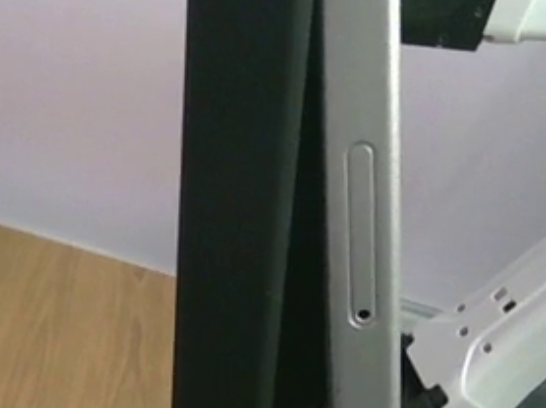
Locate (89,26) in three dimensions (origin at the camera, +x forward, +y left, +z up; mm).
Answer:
(663, 159, 153)

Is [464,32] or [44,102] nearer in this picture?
[464,32]

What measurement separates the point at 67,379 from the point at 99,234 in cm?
23.7

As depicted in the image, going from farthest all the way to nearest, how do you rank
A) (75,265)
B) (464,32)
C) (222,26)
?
(75,265), (464,32), (222,26)

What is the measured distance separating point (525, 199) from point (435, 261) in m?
0.107

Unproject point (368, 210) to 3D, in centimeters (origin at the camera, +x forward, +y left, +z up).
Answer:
(8.6, -1.0, -0.1)

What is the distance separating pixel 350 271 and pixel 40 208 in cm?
70.3

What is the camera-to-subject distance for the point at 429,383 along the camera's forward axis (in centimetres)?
45.8

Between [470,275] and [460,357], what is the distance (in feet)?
1.277

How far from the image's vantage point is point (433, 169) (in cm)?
76.2

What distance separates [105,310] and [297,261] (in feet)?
1.878

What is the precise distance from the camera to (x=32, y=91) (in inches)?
27.05

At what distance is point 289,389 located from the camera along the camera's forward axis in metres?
0.095

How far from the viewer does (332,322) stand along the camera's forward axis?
8.9 cm

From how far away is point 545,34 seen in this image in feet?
1.099

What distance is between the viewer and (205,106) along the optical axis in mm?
80

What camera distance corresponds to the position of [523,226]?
0.803 metres

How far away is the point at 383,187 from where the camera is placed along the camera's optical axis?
87 millimetres

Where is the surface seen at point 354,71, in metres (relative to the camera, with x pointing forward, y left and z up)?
(0.083, -0.008, 0.014)

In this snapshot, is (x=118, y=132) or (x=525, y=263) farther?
(x=118, y=132)

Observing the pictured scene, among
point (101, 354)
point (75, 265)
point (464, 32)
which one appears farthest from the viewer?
point (75, 265)

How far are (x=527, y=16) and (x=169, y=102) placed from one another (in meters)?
0.428
